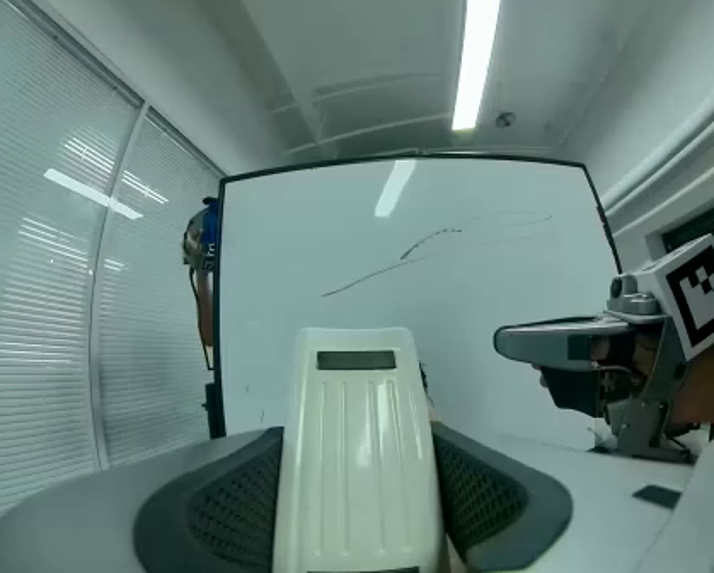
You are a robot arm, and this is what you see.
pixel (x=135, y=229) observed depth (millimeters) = 819
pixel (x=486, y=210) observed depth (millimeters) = 664
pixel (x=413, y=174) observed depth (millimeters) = 682
